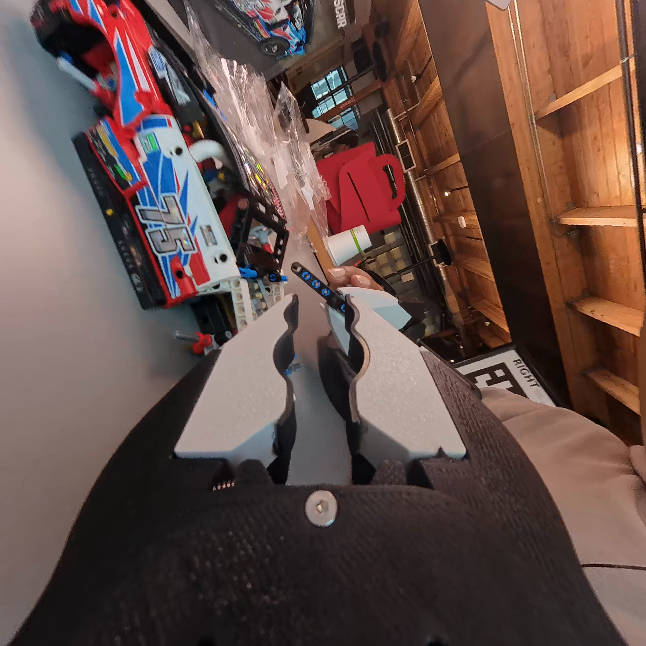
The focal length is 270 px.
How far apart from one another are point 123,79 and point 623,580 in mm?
433

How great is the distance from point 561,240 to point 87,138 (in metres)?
4.872

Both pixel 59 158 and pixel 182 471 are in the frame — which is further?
pixel 59 158

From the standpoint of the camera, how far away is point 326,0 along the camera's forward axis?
453mm

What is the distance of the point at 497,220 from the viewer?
394.7 cm

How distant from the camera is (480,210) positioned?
4.138 metres

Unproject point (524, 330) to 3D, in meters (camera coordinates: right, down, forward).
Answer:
(3.301, 0.119, 4.450)

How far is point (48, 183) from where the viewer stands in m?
0.123

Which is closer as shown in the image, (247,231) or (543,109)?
(247,231)

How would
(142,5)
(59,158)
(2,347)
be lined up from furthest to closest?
1. (142,5)
2. (59,158)
3. (2,347)

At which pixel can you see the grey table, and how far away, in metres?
(42, 314), 0.101 metres

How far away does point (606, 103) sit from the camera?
101.98 inches

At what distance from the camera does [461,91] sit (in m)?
3.494

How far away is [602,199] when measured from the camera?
3.064 m

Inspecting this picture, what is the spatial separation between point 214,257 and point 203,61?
16.11 inches

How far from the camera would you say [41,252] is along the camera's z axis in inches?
4.28

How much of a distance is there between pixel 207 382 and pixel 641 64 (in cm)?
330.1

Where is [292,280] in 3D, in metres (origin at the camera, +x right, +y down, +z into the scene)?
(-0.048, -0.067, 0.426)
